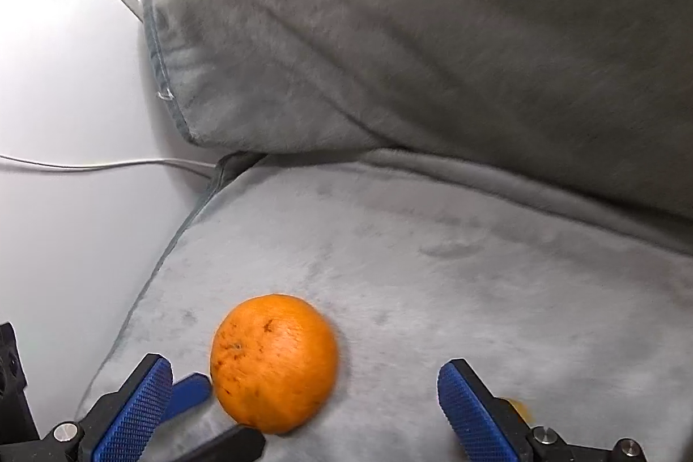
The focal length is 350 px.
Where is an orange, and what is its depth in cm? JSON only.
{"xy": [273, 364], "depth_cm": 15.4}
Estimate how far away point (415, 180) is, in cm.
22.6
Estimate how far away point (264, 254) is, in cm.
26.3
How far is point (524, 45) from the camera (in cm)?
9.8
